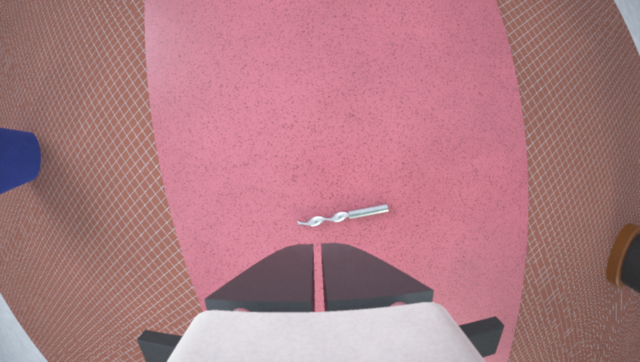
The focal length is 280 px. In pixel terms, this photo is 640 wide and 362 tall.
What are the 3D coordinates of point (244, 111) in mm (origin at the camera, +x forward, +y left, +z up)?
(201, 56, 51)

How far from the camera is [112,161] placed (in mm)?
211

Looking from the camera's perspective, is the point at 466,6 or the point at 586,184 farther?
the point at 586,184

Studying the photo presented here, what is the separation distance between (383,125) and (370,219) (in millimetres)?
72

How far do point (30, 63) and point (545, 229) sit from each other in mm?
611

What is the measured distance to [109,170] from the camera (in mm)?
212

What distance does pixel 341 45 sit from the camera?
19.3 centimetres

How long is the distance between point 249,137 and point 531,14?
0.945ft

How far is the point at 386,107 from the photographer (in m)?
0.200

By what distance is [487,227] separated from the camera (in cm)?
21.3

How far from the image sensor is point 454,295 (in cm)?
22.3

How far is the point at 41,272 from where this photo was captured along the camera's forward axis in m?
0.233

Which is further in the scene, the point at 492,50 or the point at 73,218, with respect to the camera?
the point at 73,218

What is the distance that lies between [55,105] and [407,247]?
14.96 inches

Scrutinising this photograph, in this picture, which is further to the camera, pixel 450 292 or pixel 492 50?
pixel 450 292

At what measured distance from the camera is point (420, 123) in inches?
7.93

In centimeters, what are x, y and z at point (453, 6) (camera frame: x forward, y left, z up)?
(18.6, -11.1, 14.5)
